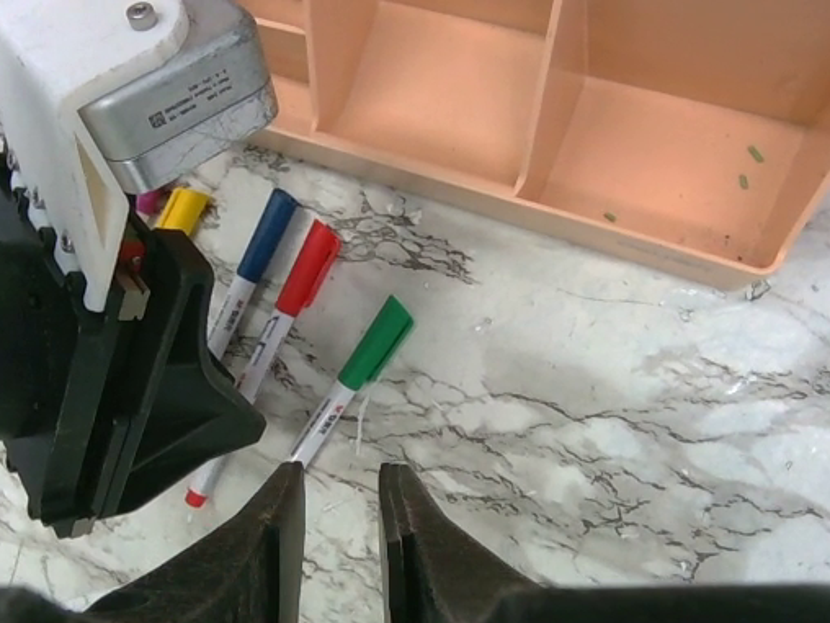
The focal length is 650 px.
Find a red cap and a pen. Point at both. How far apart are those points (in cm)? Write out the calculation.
Red cap: pixel (321, 252), depth ≈ 27.2 cm
Pen: pixel (392, 326), depth ≈ 26.3 cm
Offset in the image plane ≈ 4.4 cm
Depth offset = 27.2 − 26.3 = 0.9 cm
Distance = √(offset in the image plane² + depth offset²) = √(4.4² + 0.9²) = 4.5 cm
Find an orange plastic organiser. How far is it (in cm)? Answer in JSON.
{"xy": [672, 134], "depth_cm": 23.4}
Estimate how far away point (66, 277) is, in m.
0.158
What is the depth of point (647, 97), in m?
0.236
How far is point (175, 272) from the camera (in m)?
0.167
